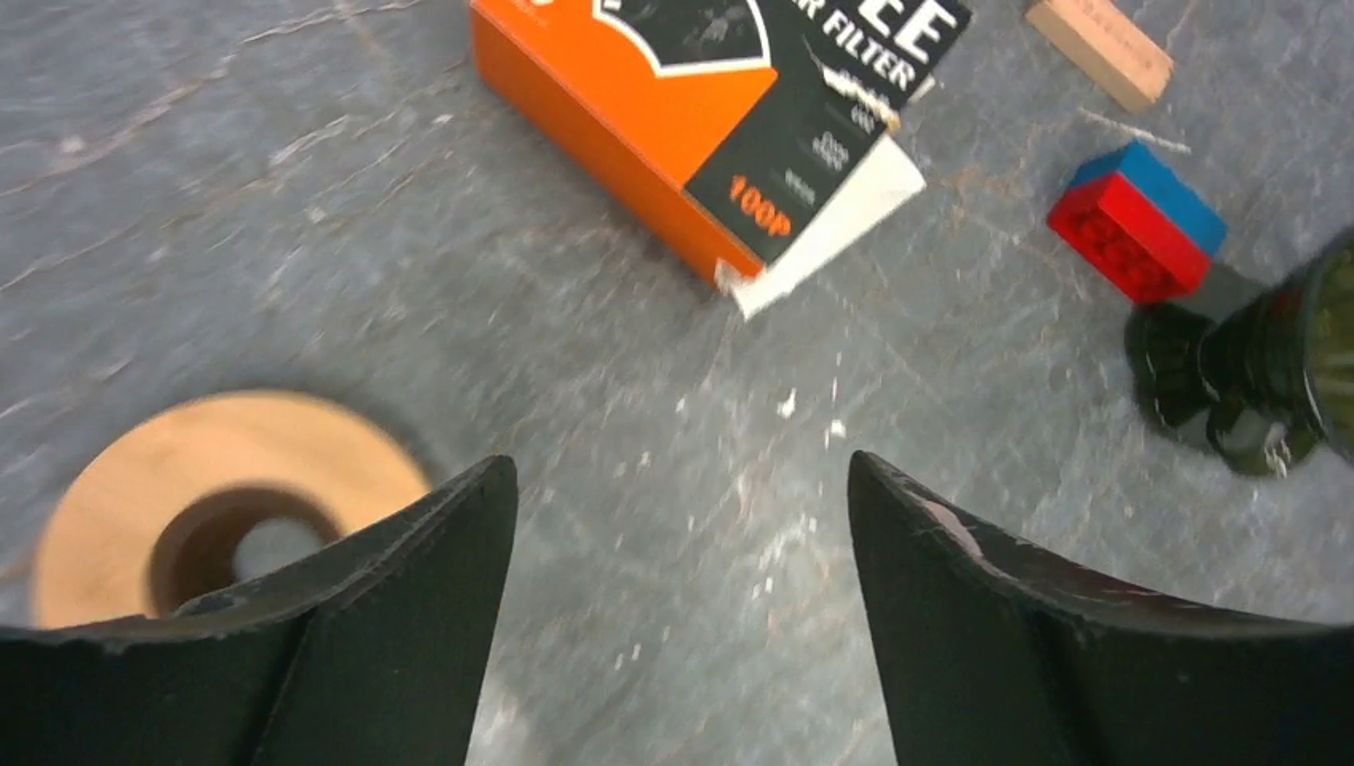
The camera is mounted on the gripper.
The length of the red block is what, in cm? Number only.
6.9

